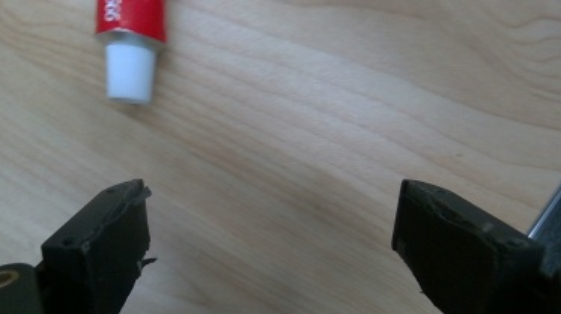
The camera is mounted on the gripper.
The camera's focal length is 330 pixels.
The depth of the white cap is 4 inches.
